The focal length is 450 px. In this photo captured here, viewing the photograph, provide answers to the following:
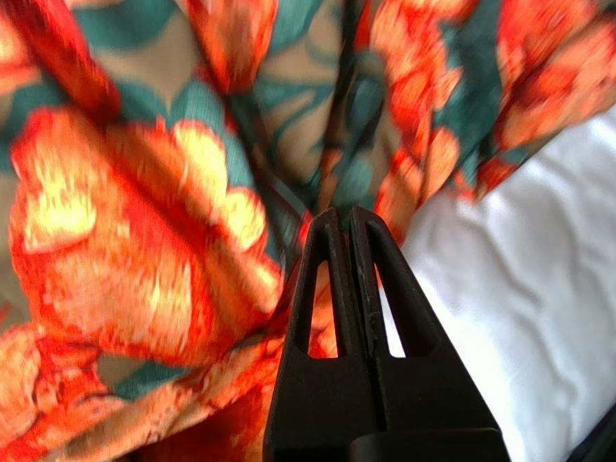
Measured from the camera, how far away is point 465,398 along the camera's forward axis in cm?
7.5

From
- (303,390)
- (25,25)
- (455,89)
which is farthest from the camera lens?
(455,89)

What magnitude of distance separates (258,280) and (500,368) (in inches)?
6.68

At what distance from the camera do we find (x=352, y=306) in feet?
0.319

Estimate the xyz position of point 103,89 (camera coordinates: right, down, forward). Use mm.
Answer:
(-79, -54, 172)

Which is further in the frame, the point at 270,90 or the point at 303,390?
the point at 270,90

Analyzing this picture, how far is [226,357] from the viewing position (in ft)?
0.626

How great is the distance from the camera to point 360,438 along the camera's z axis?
6.9 cm

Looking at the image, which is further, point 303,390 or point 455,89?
point 455,89

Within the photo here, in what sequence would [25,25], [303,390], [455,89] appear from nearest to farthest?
1. [303,390]
2. [25,25]
3. [455,89]

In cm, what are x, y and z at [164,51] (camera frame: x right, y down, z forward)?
(-5.6, -7.0, 17.5)

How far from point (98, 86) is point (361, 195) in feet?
0.414

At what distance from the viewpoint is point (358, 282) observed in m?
0.105

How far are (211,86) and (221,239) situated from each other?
2.46 inches

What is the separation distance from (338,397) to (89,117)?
14.7cm

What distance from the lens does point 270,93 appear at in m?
0.204

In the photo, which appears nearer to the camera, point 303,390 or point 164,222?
point 303,390

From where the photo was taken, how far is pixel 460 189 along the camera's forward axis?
0.897 feet

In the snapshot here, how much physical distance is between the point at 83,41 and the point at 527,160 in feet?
0.852

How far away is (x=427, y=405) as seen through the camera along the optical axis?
0.242 ft

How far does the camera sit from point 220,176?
7.26 inches

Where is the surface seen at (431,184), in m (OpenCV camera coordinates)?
(0.066, -0.025, 0.242)

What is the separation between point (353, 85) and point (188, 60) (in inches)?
3.25
